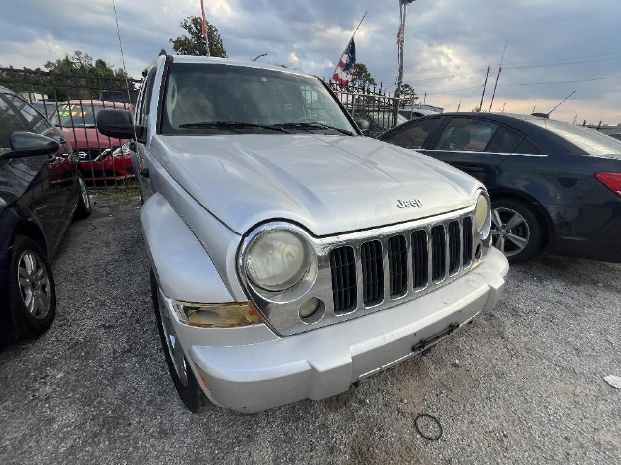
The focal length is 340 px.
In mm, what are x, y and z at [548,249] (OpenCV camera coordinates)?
(2344, 171, 3295)

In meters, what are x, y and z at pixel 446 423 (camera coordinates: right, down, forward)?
(0.72, 1.00, 1.78)

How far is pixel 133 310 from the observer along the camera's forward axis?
8.74 ft

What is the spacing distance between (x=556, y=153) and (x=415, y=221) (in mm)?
2533

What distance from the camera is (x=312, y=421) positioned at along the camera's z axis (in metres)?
1.78

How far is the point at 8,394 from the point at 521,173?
4.27m

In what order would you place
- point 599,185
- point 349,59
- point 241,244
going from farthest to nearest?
point 349,59 > point 599,185 > point 241,244

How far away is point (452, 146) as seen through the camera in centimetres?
397

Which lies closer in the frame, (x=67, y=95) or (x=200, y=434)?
(x=200, y=434)

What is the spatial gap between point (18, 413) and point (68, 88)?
6443 mm

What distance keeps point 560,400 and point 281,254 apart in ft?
6.24

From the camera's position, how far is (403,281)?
158 cm

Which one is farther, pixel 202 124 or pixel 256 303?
pixel 202 124

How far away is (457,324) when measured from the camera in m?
1.72

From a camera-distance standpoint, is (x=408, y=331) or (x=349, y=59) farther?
(x=349, y=59)

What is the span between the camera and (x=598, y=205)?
2.89 metres

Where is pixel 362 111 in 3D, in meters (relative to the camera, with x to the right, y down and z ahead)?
(1.42, -3.31, 9.18)

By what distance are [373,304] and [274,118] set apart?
5.67 feet

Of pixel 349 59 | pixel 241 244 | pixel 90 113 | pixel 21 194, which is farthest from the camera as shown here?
pixel 349 59

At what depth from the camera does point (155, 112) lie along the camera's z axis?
7.81 ft

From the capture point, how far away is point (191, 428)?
5.64ft

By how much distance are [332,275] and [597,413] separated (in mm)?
1783

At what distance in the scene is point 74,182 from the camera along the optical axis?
3992mm
